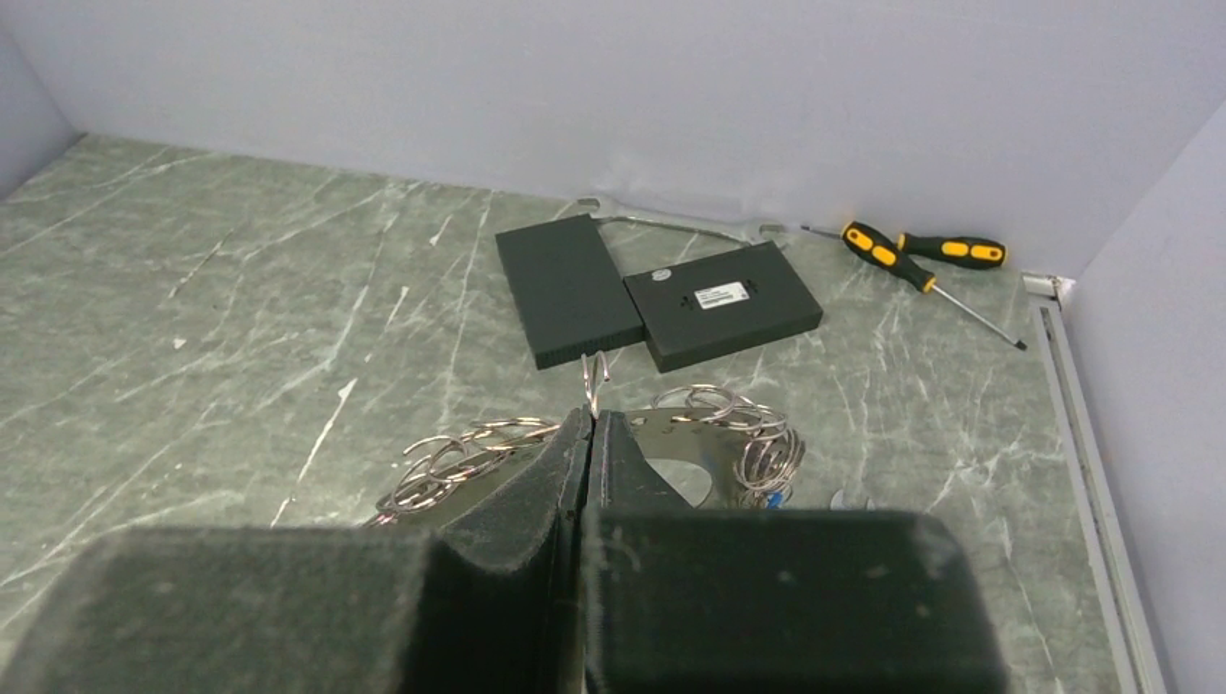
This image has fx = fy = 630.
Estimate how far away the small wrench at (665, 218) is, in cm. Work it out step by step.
Actual span ~ 19.9 cm
Endpoints: (581, 206), (762, 233)
Span in pixels = sqrt((762 - 581)**2 + (233 - 206)**2) = 183 px
Distance from the camera = focal length * actual span / span in pixels = 630 * 19.9 / 183 = 68.5 cm
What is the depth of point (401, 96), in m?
0.654
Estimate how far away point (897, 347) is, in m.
0.574
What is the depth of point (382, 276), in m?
0.626
